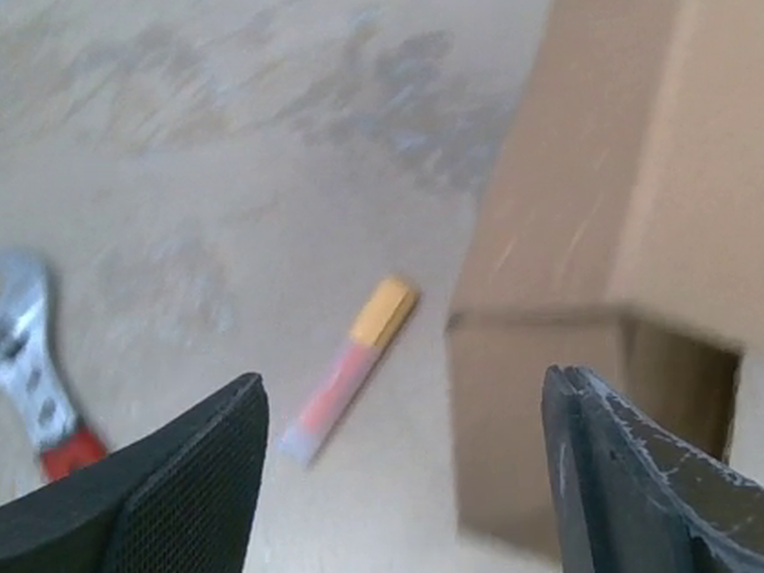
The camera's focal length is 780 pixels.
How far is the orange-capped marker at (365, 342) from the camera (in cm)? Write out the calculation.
Real size ≈ 11.6 cm
Edges: (292, 454), (406, 280)
Apparent size = √((406 - 292)² + (454 - 280)²) = 208 px
Depth = focal length · real size / apparent size = 780 · 11.6 / 208 = 43.5 cm
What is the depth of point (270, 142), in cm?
50.5
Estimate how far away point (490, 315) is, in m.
0.208
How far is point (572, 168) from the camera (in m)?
0.211
